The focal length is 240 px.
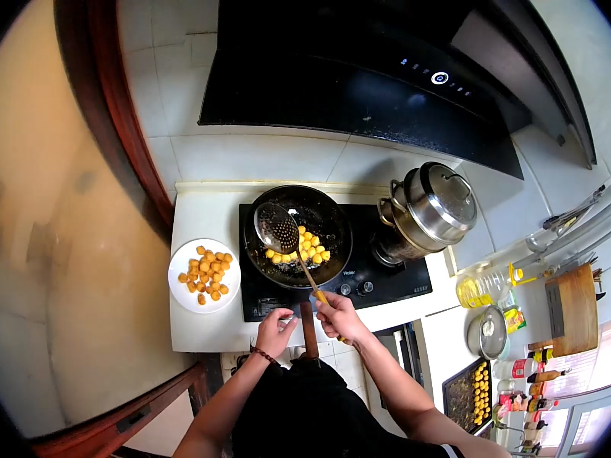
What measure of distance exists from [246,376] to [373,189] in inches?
35.21

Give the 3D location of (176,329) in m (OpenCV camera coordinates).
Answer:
(-0.412, 0.324, 0.619)

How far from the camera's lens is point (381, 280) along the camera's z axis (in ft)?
2.909

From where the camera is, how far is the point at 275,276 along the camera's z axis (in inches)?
26.83

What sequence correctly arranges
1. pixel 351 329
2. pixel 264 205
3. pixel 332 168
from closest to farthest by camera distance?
pixel 351 329 < pixel 264 205 < pixel 332 168

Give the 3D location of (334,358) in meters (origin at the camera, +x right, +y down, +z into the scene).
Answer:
(0.187, 0.867, 1.390)

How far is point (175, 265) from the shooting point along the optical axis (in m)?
0.707

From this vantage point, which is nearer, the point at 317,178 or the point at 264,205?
the point at 264,205

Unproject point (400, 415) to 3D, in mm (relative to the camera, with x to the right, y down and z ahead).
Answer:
(190, 382, 336)

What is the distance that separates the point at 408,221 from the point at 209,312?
675 mm

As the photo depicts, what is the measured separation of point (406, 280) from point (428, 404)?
0.600 m

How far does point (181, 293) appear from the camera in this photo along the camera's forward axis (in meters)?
0.668

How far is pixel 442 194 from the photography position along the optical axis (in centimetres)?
56.3

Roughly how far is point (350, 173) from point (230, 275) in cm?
61.1

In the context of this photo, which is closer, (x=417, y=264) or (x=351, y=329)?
(x=351, y=329)

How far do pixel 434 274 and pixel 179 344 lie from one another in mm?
1065

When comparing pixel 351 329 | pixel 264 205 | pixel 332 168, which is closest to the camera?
pixel 351 329

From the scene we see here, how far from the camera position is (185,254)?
0.730 metres

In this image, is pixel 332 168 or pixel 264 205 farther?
pixel 332 168

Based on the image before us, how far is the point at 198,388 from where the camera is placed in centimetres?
110.4

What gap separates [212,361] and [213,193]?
3.447 ft

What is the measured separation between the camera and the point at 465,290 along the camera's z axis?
868mm

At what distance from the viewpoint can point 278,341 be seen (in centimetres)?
47.6
